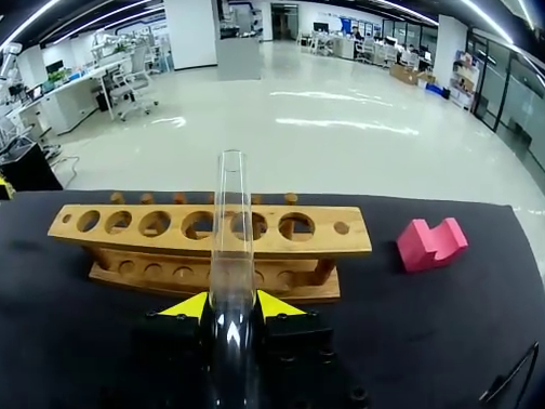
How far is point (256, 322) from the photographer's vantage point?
9.0 centimetres

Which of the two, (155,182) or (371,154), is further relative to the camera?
(371,154)

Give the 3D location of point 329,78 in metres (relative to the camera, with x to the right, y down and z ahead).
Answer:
(1.066, -2.197, 3.509)

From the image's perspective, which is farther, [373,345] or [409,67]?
[409,67]

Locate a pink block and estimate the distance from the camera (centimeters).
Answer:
(431, 242), 18.8 centimeters

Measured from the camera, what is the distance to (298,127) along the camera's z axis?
2.162m

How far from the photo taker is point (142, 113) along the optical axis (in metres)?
2.434

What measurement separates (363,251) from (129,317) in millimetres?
194

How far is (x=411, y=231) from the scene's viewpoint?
205 millimetres

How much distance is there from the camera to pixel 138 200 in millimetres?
252

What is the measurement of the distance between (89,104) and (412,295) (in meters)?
4.129

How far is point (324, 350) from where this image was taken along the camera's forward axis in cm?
6.9

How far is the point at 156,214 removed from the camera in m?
0.139

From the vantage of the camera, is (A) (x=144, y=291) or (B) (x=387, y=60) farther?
(B) (x=387, y=60)

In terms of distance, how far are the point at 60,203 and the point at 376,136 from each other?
8.250ft

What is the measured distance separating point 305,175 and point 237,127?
2.975ft

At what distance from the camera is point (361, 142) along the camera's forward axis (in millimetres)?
2057

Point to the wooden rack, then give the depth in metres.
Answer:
(178,245), 0.122 metres

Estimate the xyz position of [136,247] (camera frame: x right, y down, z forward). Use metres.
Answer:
(-0.082, 0.026, 0.120)

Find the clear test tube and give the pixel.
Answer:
(229, 240)
